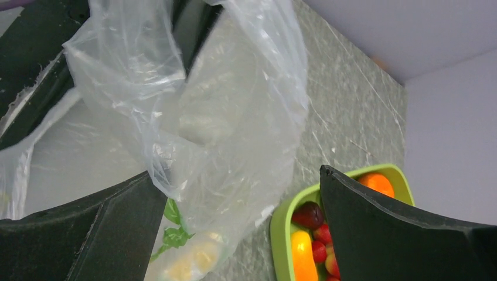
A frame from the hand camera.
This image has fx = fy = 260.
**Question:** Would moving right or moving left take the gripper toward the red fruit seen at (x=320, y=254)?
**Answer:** Right.

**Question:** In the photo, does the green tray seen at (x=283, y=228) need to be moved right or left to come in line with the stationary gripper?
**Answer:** Left.

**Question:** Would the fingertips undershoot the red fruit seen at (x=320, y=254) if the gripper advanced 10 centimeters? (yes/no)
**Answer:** No.

